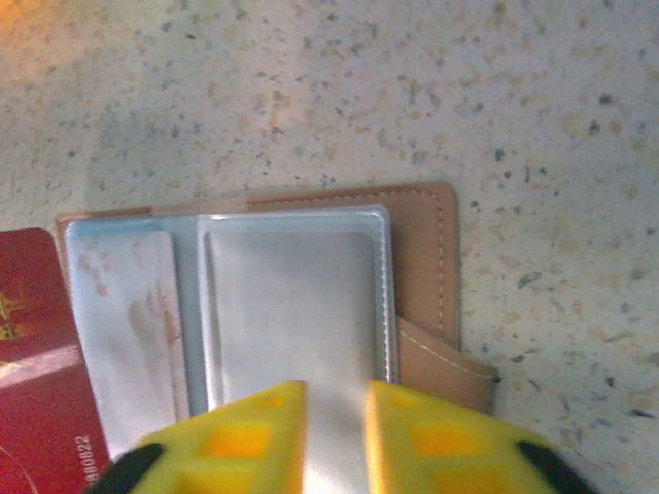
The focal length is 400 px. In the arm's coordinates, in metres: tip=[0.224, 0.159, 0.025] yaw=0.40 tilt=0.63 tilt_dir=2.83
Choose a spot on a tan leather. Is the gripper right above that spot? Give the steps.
Tan leather: at (422, 208)
Where the gripper would land: (365, 377)
Gap right in the picture ≈ 0.016 m
Gap up in the picture ≈ 0.044 m
Picture right, in the arm's axes = (cos(yaw), sin(yaw)) = (cos(0.40), sin(0.40)) = (0.921, 0.389)
Picture up, in the arm's axes = (-sin(yaw), cos(yaw)) = (-0.389, 0.921)
Move = gap right · picture right + gap up · picture up = 0.016 · (0.921, 0.389) + 0.044 · (-0.389, 0.921) = (-0.002, 0.047) m
New position = tip + move = (0.224, 0.159) + (-0.002, 0.047) = (0.222, 0.206) m
Distance to move = √((-0.002)² + 0.047²) = 0.047 m
Lined up (within 0.02 m)? 0.047 ≥ 0.02, so no
